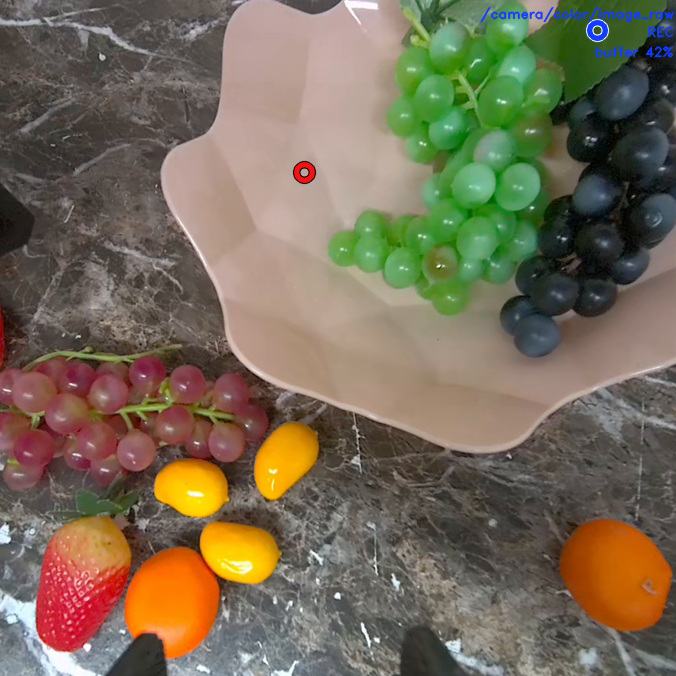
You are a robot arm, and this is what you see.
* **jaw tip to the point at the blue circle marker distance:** 10 inches
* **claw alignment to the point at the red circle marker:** 1 inch to the right / 3 inches up
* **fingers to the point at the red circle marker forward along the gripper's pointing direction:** 9 inches
